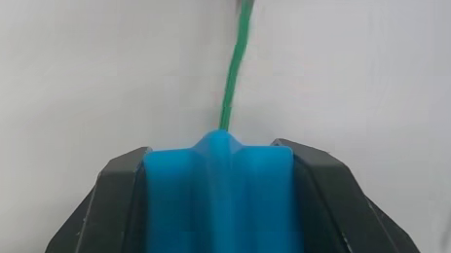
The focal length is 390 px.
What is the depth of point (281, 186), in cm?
7.8
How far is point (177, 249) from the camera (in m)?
0.076
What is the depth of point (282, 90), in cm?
10.5
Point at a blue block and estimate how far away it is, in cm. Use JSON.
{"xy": [223, 227], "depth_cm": 7.1}
